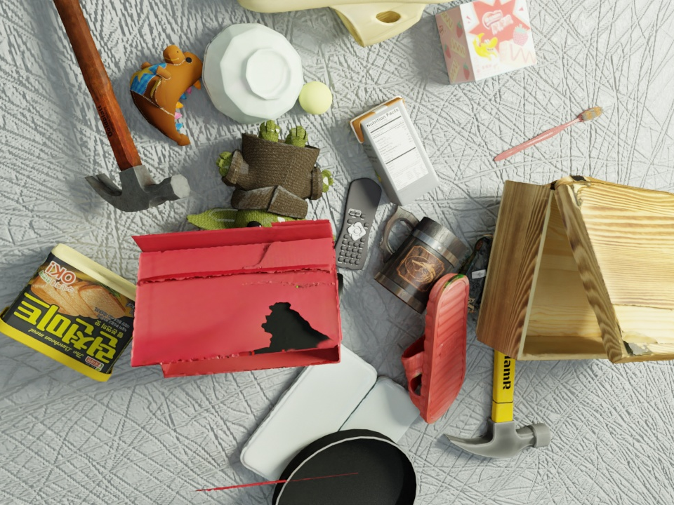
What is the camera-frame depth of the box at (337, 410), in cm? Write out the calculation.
Edges: (362, 359), (268, 480)
Real size parallel to the image plane ≈ 21.2 cm
Size in the image = sqrt((362 - 268)^2 + (480 - 359)^2) = 153 px
Focal length ≈ 640 px
Distance = focal length * real size / size in the image = 640 * 21.2 / 153 = 88.7 cm
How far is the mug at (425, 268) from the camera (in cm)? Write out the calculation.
Edges: (449, 230), (394, 295)
Real size parallel to the image plane ≈ 11.4 cm
Size in the image = sqrt((449 - 394)^2 + (295 - 230)^2) = 85 px
Distance = focal length * real size / size in the image = 640 * 11.4 / 85 = 85.8 cm
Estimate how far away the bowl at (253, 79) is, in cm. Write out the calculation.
Edges: (201, 73), (303, 73)
Real size parallel to the image plane ≈ 11.6 cm
Size in the image = 303 - 201 = 102 px
Distance = focal length * real size / size in the image = 640 * 11.6 / 102 = 72.8 cm
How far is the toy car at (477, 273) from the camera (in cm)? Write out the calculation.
Edges: (484, 235), (470, 312)
Real size parallel to the image plane ≈ 11.0 cm
Size in the image = sqrt((484 - 470)^2 + (312 - 235)^2) = 78 px
Distance = focal length * real size / size in the image = 640 * 11.0 / 78 = 90.3 cm
